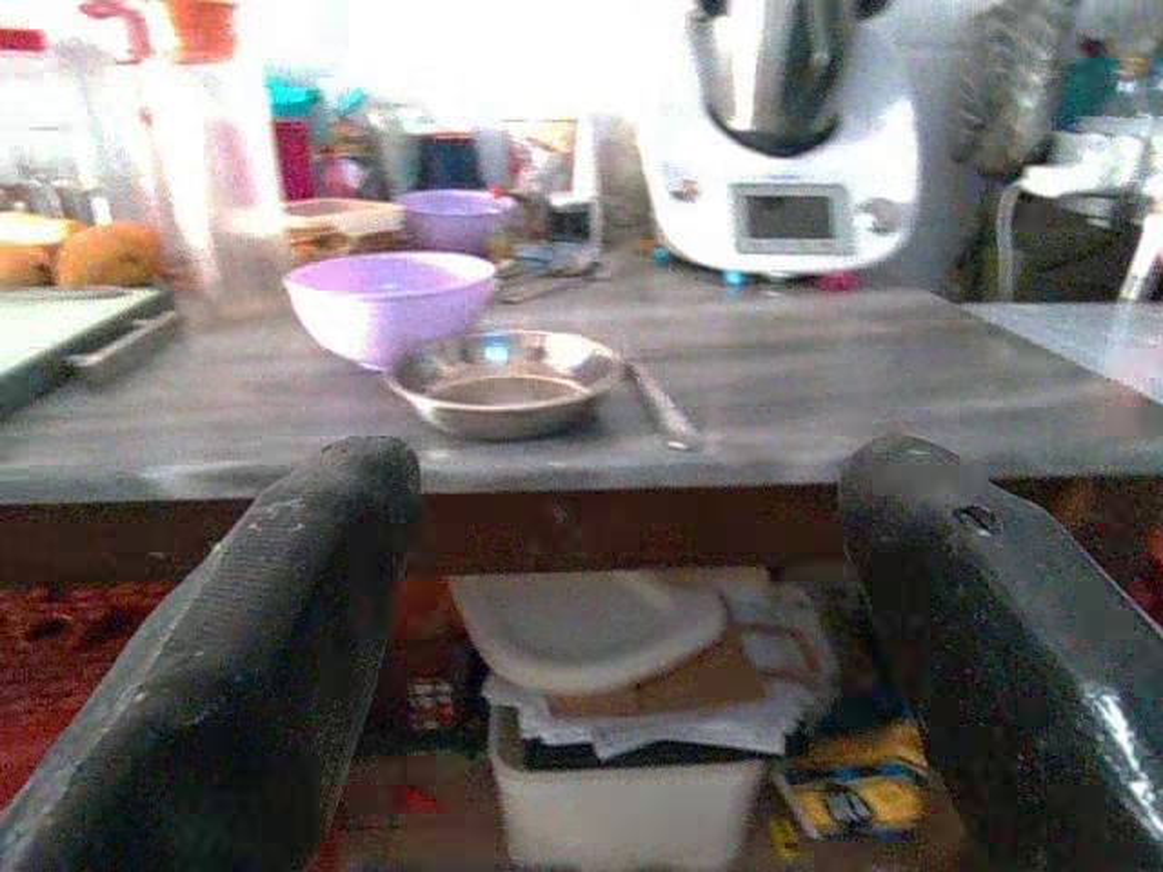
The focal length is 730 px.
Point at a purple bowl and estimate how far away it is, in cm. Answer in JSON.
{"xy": [369, 307], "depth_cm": 45.2}
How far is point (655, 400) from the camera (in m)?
0.453
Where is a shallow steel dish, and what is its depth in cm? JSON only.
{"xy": [498, 386], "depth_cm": 46.9}
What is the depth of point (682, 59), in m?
0.811
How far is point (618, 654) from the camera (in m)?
0.836
